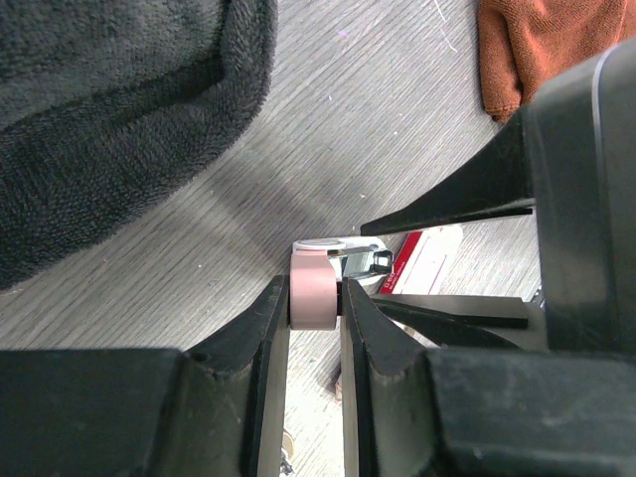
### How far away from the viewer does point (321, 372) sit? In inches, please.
8.7 in

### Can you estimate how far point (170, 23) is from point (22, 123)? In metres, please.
0.040 m

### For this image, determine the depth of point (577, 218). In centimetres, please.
7.8 cm

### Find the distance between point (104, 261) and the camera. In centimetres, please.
14.9 cm

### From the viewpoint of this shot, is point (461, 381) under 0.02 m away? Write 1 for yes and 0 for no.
0

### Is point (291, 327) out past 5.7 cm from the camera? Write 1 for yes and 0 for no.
1

